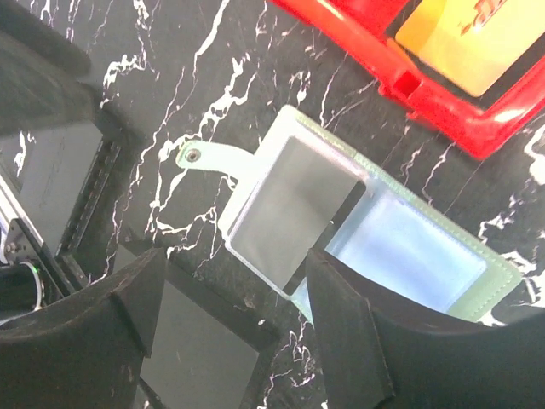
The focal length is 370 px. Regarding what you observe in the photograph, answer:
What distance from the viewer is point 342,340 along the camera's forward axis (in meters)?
0.096

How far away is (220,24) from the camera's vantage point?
0.882 feet

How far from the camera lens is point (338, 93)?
226 millimetres

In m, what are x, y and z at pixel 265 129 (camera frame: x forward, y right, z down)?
(0.254, -0.006, -0.051)

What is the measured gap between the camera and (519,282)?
18.6 centimetres

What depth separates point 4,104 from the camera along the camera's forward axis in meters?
0.126

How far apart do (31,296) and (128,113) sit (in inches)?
10.14

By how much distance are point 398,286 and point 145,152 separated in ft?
0.770

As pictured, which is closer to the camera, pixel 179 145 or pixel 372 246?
pixel 372 246

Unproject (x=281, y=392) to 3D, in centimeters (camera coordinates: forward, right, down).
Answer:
(26.2, 0.6, 13.4)

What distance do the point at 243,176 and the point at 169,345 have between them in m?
0.146

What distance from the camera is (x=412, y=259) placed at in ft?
0.645

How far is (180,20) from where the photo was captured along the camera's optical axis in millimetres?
289

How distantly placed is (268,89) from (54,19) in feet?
0.993

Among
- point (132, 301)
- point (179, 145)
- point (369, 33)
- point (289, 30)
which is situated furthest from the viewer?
point (179, 145)

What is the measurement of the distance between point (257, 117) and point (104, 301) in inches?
7.61

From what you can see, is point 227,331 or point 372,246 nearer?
point 372,246

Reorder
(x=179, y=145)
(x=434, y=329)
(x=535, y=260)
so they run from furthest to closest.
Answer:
(x=179, y=145) → (x=535, y=260) → (x=434, y=329)

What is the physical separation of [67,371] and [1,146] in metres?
0.550

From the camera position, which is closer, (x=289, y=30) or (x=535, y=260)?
(x=535, y=260)

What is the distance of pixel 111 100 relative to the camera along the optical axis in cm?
34.2

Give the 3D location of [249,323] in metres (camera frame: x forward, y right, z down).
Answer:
(0.265, -0.017, 0.086)

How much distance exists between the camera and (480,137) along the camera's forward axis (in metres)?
0.123
